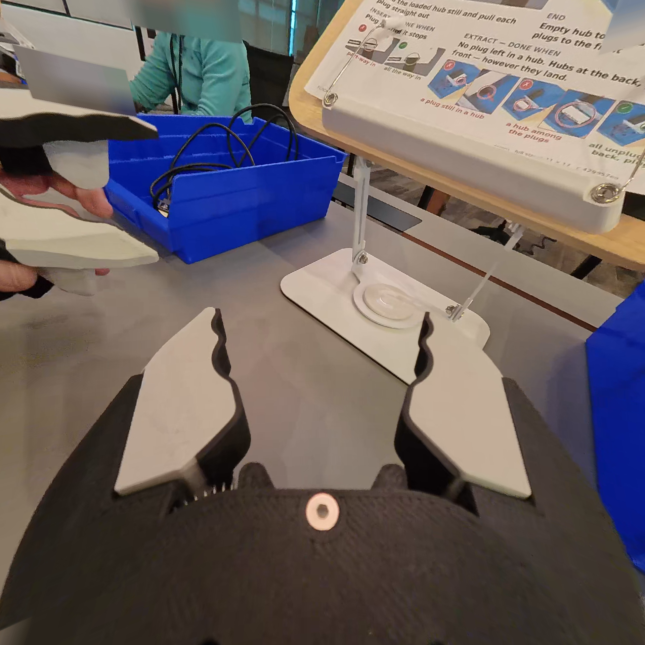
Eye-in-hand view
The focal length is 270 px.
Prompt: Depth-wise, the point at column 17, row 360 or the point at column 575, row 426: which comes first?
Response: the point at column 17, row 360

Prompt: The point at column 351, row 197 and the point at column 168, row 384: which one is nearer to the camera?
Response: the point at column 168, row 384

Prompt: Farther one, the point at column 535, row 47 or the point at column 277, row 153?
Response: the point at column 277, row 153

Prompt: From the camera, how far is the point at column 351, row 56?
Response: 231 mm

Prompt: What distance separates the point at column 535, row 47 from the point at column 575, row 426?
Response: 306 mm

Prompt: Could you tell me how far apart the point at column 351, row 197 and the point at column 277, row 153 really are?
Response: 177 mm

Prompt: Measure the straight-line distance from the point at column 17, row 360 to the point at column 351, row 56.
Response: 360 mm

